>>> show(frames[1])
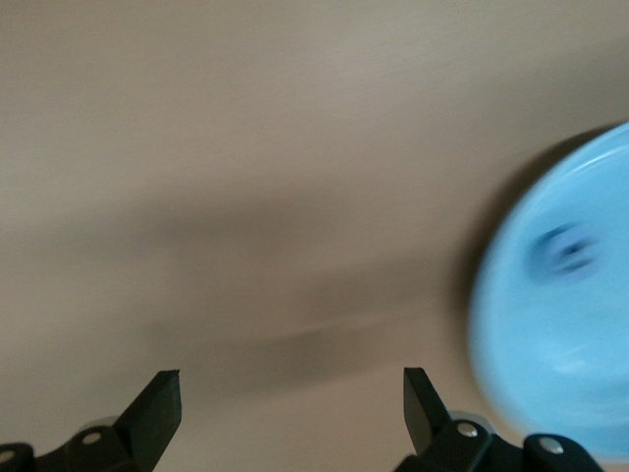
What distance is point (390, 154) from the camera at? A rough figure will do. 194 millimetres
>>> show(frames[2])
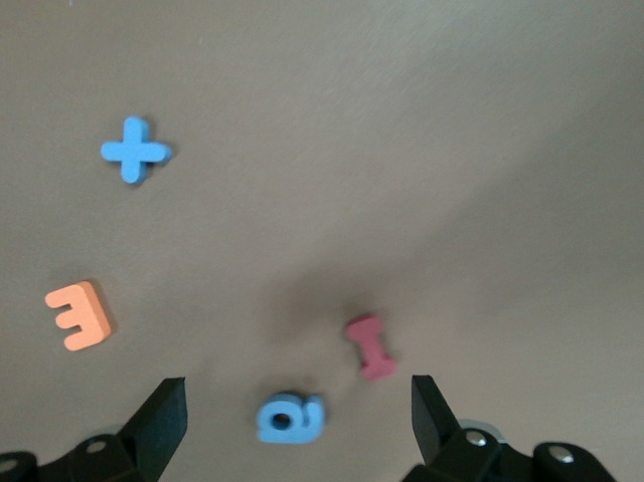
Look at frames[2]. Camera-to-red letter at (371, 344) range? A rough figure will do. 193 millimetres
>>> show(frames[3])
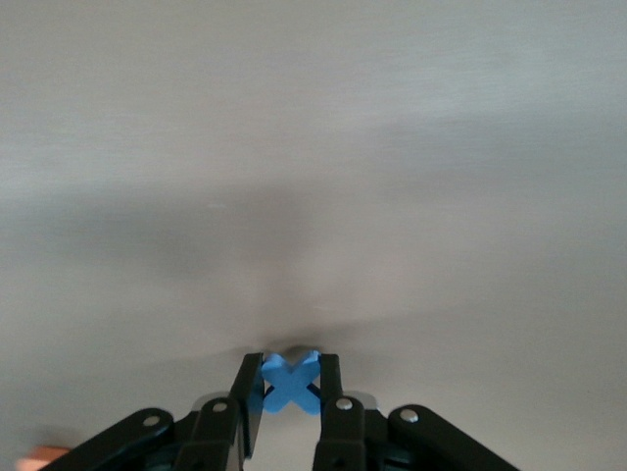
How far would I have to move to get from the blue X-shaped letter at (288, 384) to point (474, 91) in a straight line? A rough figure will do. 137 millimetres
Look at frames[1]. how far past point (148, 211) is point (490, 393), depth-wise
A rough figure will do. 33 millimetres
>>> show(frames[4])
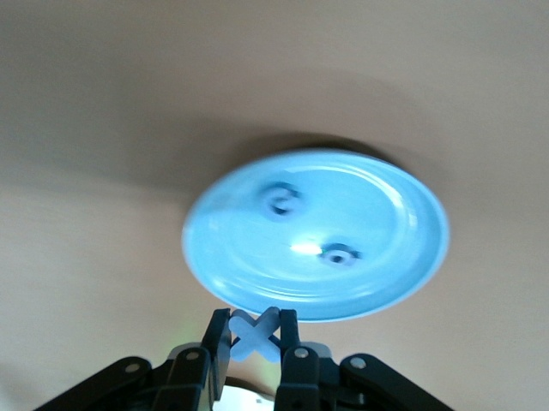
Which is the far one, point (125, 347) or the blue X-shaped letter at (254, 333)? point (125, 347)
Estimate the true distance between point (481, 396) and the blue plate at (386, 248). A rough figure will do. 423 millimetres
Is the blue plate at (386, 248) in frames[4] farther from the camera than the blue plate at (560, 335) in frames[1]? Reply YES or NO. YES
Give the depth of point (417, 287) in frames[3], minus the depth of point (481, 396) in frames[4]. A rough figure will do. -349 millimetres
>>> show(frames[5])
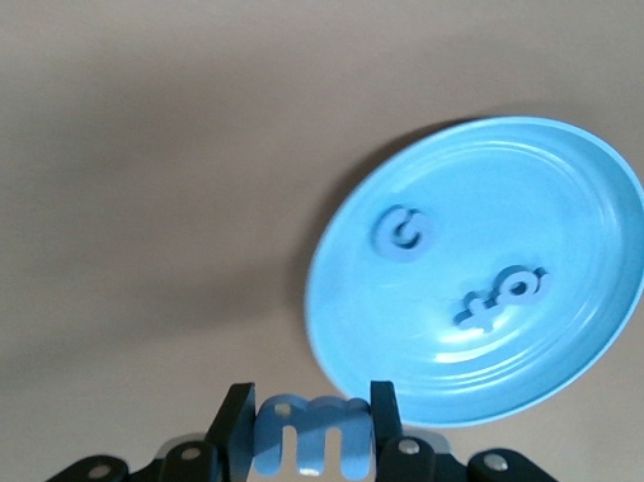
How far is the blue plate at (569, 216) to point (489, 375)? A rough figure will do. 114 millimetres
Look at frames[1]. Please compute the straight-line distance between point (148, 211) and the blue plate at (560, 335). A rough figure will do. 239 millimetres
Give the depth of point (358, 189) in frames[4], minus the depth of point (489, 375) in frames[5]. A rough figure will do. -81 millimetres
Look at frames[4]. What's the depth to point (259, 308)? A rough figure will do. 315 millimetres
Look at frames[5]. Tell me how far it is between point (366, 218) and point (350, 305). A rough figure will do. 53 millimetres
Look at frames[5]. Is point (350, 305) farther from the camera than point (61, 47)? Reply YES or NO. YES
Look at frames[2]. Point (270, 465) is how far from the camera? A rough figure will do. 211 millimetres
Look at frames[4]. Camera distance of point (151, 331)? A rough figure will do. 398 millimetres
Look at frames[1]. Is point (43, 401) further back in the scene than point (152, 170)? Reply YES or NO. YES
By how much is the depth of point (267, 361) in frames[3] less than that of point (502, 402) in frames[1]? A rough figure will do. 60 millimetres
